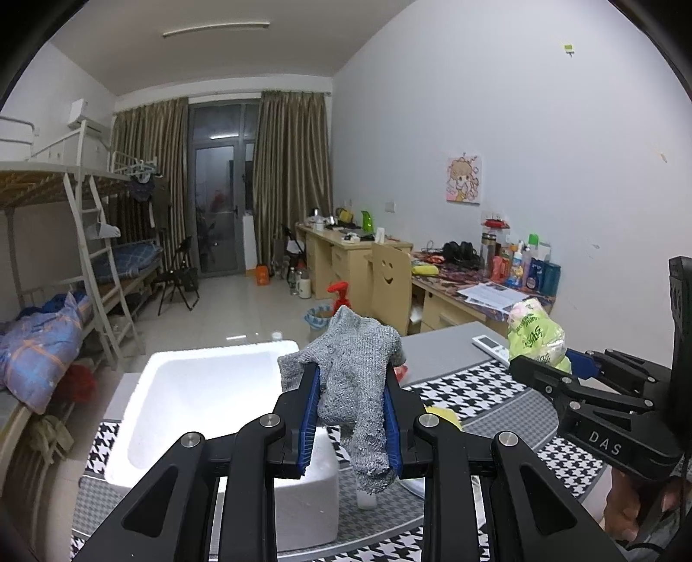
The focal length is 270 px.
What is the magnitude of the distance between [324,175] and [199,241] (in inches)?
81.77

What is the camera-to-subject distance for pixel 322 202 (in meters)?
3.701

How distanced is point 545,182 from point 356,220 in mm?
2335

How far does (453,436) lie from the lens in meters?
0.068

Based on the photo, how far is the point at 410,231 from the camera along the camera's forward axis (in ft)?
6.864

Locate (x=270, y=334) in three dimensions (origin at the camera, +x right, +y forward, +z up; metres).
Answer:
(-0.655, 2.146, -0.278)

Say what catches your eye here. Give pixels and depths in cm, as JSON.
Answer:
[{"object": "grey knit glove", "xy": [357, 381], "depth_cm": 10.4}]

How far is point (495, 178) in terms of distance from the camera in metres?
1.217

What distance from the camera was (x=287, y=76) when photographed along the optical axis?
2.838 meters

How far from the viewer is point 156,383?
210 millimetres

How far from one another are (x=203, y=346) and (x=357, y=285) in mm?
1324

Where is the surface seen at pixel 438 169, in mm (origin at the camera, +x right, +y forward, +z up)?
(628, 1635, 926)

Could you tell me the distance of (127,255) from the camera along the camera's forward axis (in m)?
2.379

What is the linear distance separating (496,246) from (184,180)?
12.151 ft

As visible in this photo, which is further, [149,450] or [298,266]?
[298,266]

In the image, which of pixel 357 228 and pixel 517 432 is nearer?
pixel 517 432

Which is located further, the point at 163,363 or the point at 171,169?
the point at 171,169

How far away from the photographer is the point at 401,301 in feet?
4.120
